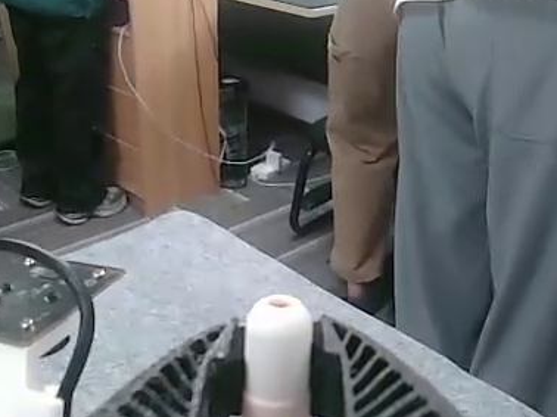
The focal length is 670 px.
> Is the surface at column 204, row 36 in front of the surface at column 282, row 376, as seen from the camera? Reply YES or NO.
NO
> In this picture, how far from the camera is the surface at column 369, row 388, in m?
0.1 m
> Work out how far the surface at column 204, row 36 is from the surface at column 8, row 207. Give it in m.
0.7 m
> Camera-to-surface at column 74, row 167 range, in m?
1.8 m
> camera to the surface at column 211, row 207 distance pls
Give it in m.
2.0 m
> what is distance between the surface at column 74, row 167 and the surface at column 211, row 207
Give it in m.
0.4 m
